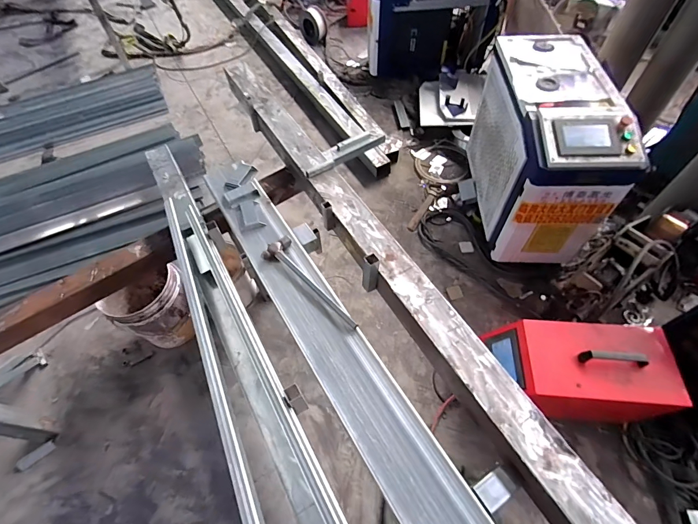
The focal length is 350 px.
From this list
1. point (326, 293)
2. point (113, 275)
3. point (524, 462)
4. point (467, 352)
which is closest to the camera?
point (524, 462)

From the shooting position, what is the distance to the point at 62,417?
58.81 inches

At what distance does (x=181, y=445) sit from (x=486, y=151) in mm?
1876

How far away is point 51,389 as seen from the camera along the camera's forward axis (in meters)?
1.559

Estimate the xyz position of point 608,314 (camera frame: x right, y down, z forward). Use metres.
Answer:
(1.062, 0.216, 1.450)

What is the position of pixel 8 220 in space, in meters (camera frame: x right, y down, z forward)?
(-1.892, -0.233, 1.971)

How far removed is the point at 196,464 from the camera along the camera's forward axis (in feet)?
4.552

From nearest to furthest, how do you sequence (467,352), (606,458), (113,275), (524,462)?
(524,462), (467,352), (113,275), (606,458)

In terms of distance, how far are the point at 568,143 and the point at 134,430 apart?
196.8cm

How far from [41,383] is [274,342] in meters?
1.046

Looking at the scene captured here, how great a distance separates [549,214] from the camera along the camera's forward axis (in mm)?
1408

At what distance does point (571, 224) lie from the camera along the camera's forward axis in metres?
1.451

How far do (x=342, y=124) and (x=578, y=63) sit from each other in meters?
1.286

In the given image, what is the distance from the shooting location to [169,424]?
147.5cm

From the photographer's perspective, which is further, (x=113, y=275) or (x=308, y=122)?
(x=308, y=122)

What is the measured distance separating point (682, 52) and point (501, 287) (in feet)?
4.510

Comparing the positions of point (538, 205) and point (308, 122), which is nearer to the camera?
point (538, 205)

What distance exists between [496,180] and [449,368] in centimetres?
109.8

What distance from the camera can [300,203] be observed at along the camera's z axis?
6.930 ft

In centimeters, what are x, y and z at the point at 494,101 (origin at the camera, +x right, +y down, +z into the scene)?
(66.5, -73.4, 162.1)

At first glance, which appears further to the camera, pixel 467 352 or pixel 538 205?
pixel 538 205

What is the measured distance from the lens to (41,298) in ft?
3.465

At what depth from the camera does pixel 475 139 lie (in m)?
1.905
